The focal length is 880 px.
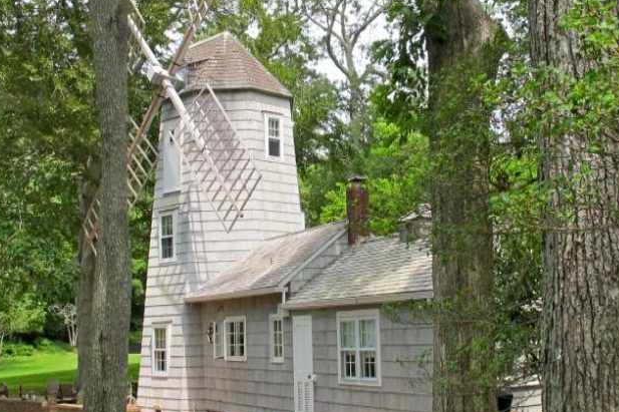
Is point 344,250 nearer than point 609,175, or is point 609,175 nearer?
point 609,175

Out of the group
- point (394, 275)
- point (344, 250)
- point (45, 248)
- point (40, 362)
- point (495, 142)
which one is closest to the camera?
point (495, 142)

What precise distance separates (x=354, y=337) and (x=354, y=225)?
7892 mm

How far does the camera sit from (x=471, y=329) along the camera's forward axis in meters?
9.26

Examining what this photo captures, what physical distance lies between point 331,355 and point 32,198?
12291mm

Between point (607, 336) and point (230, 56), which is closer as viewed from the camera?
point (607, 336)

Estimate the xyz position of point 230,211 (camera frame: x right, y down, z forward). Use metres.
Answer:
(-2.04, 0.13, 22.62)

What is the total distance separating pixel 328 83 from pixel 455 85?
26641mm

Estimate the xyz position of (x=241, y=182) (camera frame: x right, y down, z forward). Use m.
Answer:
(-1.82, -0.61, 23.36)

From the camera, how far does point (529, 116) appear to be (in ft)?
12.0

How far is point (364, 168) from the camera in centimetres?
3150

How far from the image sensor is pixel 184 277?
2360 centimetres

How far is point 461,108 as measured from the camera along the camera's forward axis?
27.7ft

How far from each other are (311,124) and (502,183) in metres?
24.5

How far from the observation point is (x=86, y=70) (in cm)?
2380

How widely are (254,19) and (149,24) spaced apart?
5.21 m

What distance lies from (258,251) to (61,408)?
669cm

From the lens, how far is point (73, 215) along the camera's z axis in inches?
1122

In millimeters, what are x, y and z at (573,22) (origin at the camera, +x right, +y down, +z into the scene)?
(936, -652, 3120)

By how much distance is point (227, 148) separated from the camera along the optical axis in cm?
2308

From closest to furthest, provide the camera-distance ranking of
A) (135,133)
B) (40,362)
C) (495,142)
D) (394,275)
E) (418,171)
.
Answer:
(495,142)
(418,171)
(394,275)
(135,133)
(40,362)

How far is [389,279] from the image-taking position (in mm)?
17142

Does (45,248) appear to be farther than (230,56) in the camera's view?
No
